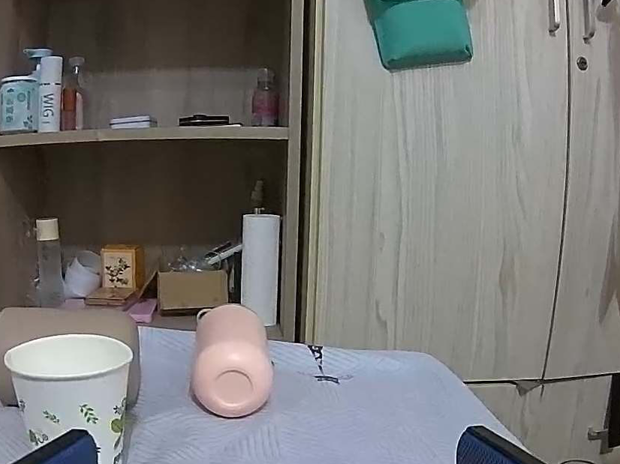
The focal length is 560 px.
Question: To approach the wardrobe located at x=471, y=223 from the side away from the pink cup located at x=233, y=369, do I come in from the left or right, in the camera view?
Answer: Right

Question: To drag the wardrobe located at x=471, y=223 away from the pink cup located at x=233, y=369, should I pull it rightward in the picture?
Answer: Yes

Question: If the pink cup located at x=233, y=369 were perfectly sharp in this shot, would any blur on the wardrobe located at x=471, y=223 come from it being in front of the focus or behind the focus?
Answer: Behind the focus

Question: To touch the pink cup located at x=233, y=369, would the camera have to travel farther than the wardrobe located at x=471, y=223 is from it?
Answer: No

